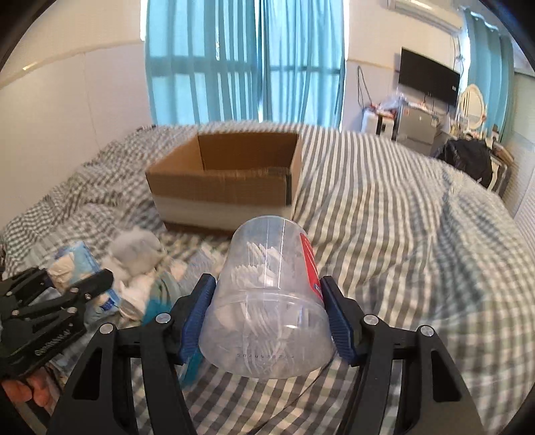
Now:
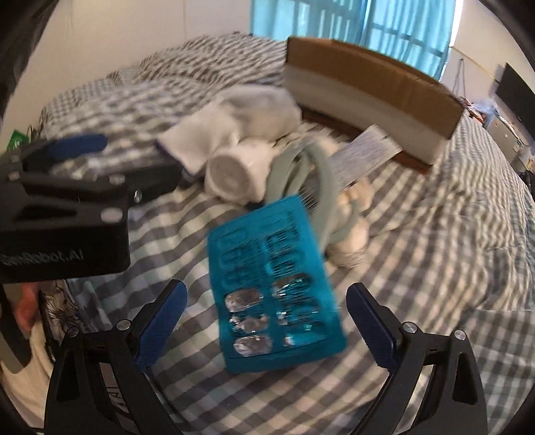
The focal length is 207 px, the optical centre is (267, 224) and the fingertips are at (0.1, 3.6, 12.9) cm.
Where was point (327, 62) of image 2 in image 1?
[171, 187]
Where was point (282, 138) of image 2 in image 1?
[154, 267]
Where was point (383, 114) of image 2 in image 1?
[223, 213]
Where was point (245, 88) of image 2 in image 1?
[120, 242]
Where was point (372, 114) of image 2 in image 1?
[218, 216]
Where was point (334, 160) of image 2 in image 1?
[183, 281]
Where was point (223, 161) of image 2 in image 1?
[123, 301]
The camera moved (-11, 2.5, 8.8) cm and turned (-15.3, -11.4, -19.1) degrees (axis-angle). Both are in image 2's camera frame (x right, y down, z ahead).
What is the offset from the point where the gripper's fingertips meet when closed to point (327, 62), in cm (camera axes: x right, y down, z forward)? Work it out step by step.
In image 1: (171, 187)
Lens distortion: too large to triangulate
Depth ~ 16.6 cm
Right of the camera ~ 6.6 cm
Down from the camera ~ -17.6 cm
From the fingertips = (right, down, depth) - fingertips = (6.6, -17.6, 16.6) - (0.1, 3.6, 12.9) = (6.5, -21.2, 3.7) cm
Between the fingers? no
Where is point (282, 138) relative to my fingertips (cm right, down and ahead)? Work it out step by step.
In image 1: (154, 267)
Lens distortion: too large to triangulate
Depth ~ 19.0 cm
Right of the camera ~ 1.5 cm
Down from the camera ~ -8.5 cm
From the fingertips = (right, down, depth) - fingertips = (1.5, -8.5, 19.0) - (0.1, 3.6, 12.9) = (1.4, -12.1, 6.1) cm
Between the fingers? no
